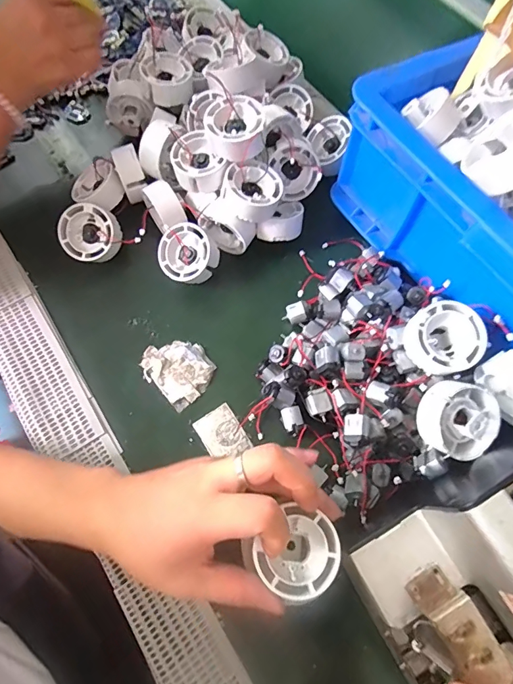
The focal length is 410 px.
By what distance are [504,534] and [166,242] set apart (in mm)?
348

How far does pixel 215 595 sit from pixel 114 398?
0.195m

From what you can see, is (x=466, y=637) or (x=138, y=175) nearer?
(x=466, y=637)

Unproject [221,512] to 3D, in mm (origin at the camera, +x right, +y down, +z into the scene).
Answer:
(-20, 96, 231)

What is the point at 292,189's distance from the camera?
418 mm

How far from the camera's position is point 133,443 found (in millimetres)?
361

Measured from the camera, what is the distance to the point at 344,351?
0.341 metres

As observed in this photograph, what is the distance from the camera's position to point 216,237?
1.394 feet

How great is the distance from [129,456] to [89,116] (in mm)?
414

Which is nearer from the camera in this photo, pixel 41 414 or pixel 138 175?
pixel 41 414

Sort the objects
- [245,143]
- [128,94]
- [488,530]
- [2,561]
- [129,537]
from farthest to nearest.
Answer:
1. [128,94]
2. [2,561]
3. [245,143]
4. [129,537]
5. [488,530]

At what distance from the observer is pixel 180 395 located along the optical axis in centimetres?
37.6

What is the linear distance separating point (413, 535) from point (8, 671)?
0.320 metres

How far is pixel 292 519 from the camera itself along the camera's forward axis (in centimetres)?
26.7

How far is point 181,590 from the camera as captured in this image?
243 mm

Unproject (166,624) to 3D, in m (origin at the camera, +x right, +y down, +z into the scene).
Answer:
(-0.069, 0.215, 0.312)

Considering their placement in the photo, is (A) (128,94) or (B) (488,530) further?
(A) (128,94)

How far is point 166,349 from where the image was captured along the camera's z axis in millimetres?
393

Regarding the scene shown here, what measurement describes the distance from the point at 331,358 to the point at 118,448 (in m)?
0.200

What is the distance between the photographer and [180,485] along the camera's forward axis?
0.252 m

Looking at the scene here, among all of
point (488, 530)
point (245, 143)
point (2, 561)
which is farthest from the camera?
point (2, 561)

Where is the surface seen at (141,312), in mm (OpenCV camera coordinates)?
(-115, -29, 412)
